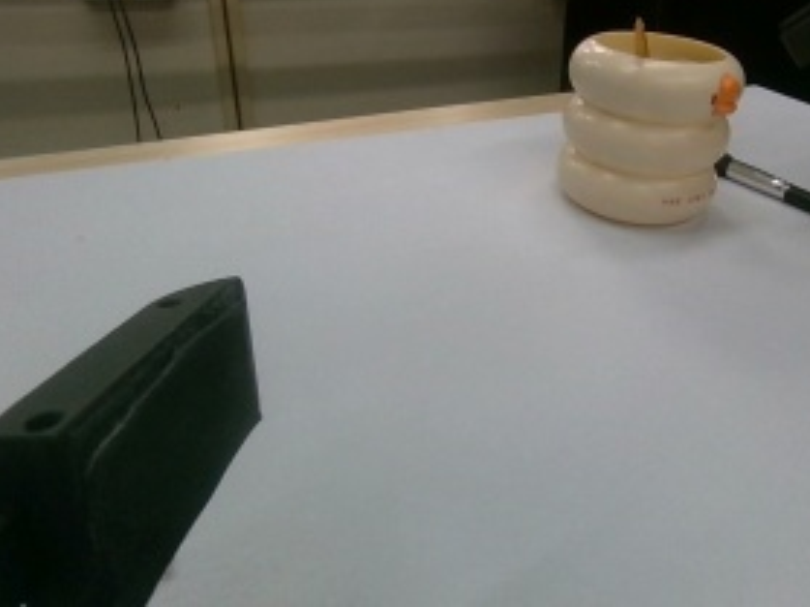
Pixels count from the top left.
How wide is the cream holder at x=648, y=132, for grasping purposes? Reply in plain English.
Approximately 9.7 centimetres.

